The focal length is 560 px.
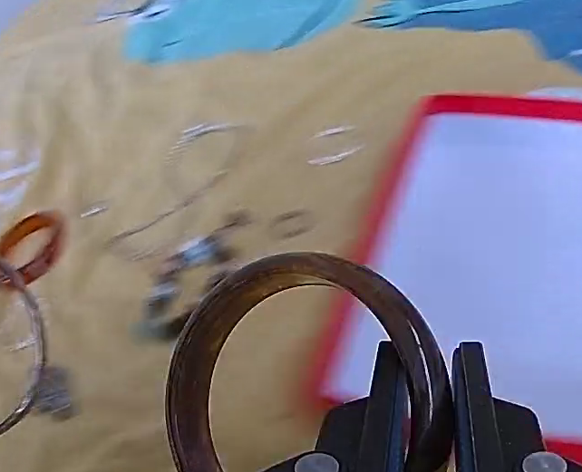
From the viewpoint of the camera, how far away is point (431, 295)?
280 millimetres

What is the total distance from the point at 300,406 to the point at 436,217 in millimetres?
135

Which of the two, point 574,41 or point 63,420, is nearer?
point 63,420

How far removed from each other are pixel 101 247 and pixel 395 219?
21.4cm

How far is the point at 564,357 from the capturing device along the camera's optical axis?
0.232 metres

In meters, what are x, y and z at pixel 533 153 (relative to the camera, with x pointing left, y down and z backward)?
(-0.149, -0.052, -0.321)

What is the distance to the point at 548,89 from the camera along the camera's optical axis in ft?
1.179

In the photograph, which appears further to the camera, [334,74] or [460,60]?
[334,74]

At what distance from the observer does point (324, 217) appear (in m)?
0.344

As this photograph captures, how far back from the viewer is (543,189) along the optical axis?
0.302m

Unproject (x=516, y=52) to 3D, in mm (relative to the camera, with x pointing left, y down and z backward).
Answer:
(-173, -147, -398)

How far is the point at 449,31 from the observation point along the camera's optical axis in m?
0.450

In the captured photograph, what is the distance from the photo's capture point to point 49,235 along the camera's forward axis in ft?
1.395

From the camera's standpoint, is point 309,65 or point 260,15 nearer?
point 309,65

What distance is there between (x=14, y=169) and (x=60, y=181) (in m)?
0.088

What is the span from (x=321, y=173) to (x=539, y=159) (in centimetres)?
14.4

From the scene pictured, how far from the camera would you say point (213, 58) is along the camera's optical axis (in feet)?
1.783
